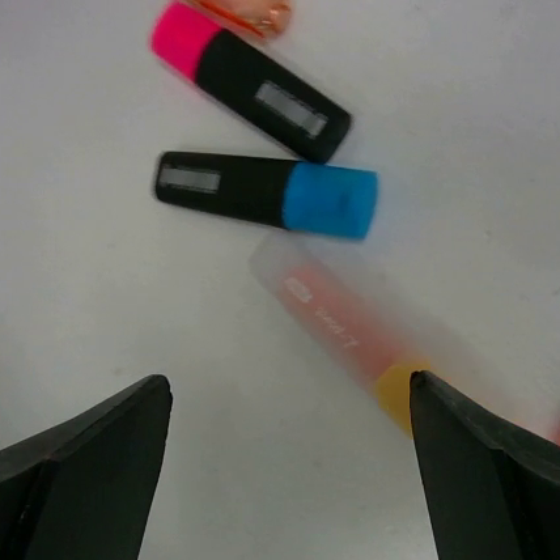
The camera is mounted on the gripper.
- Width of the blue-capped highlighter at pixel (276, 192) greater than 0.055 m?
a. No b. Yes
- a
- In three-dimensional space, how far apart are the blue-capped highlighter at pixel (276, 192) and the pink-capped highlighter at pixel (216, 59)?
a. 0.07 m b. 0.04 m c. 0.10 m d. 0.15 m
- a
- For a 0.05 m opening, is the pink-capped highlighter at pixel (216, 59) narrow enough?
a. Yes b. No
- a
